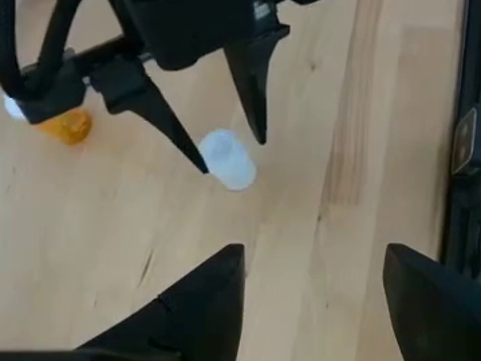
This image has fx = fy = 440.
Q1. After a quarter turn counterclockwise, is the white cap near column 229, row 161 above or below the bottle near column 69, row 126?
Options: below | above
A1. above

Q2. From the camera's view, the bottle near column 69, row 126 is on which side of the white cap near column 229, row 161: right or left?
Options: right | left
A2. left

